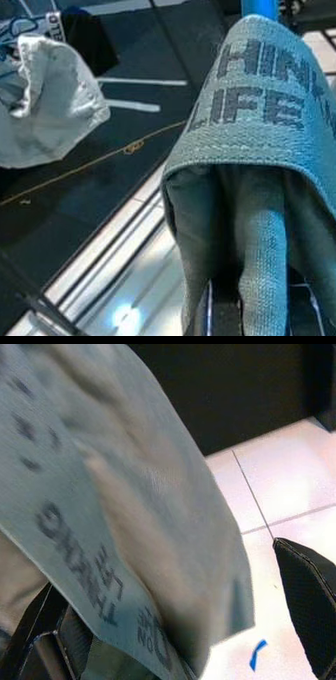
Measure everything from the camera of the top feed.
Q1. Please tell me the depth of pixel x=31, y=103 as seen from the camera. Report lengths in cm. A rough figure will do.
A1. about 110cm

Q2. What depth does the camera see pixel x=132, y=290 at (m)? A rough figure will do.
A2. about 1.49m

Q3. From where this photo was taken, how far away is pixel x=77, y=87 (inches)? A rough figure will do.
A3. about 43in

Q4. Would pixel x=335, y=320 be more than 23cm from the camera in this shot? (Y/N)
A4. N

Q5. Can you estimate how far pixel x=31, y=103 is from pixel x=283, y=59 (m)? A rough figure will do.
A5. about 1.05m

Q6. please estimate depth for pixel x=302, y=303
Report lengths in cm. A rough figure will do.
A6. about 8cm

